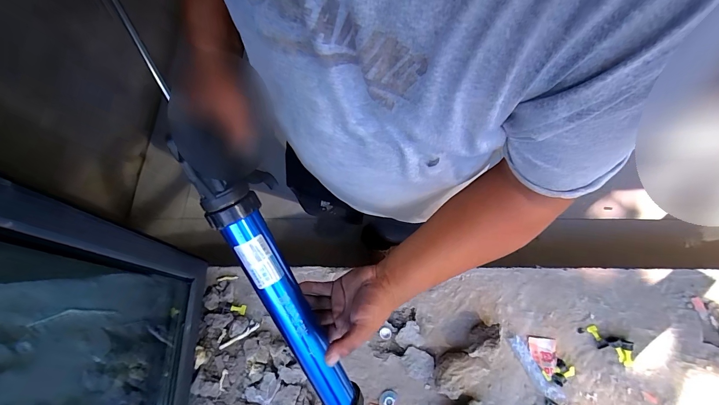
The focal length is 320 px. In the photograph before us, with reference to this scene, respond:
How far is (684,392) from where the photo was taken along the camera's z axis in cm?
86.4

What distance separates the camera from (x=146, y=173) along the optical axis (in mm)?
1727

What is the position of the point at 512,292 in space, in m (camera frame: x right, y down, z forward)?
(0.454, 0.266, 0.943)

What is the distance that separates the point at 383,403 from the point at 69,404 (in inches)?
34.05

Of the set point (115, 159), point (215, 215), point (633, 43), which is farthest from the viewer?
point (115, 159)

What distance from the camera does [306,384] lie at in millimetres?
850

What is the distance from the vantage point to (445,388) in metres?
0.807

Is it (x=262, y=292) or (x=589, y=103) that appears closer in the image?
(x=589, y=103)

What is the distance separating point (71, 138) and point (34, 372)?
91.0cm

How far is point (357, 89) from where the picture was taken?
1.083 ft

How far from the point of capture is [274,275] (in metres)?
0.403

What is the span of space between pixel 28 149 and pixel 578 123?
1.565 meters

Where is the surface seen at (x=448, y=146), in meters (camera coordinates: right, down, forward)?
(0.093, -0.058, 0.333)

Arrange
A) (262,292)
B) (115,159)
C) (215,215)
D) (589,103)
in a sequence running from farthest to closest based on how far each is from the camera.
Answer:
(115,159), (262,292), (215,215), (589,103)

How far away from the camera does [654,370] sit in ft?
2.853

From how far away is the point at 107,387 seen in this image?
821 mm

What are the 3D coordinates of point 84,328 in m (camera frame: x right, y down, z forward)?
(-0.804, 0.367, 0.927)

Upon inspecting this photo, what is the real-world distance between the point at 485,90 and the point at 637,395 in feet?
3.489

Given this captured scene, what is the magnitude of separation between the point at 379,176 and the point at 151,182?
1724 mm

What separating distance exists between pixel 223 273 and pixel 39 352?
1.762ft

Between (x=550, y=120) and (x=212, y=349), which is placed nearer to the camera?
(x=550, y=120)

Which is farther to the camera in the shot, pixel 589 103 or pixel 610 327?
pixel 610 327

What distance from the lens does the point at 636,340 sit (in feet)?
2.965
